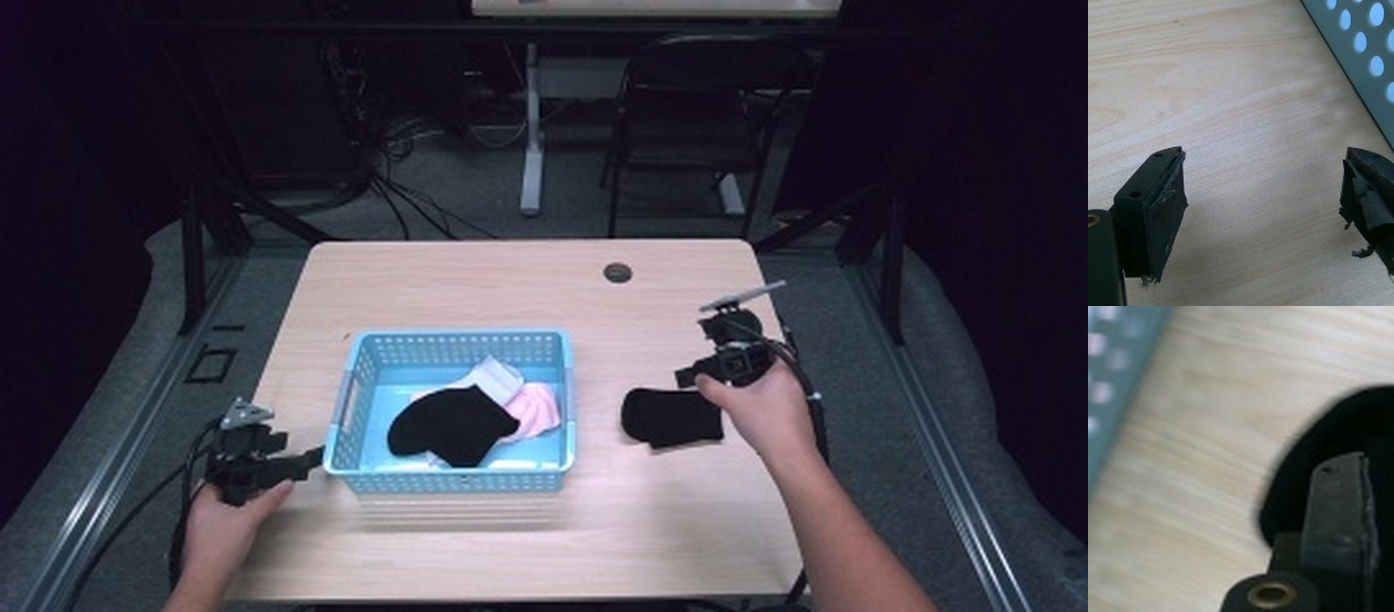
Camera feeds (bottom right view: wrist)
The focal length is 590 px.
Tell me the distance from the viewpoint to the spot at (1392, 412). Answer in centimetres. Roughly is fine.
22 cm
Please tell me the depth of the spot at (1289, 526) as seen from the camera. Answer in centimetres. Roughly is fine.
23 cm
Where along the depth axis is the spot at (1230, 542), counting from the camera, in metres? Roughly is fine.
0.24 m
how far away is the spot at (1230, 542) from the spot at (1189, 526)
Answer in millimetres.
19 mm
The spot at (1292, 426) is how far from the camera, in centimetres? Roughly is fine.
24 cm
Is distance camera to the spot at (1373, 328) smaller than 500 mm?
yes
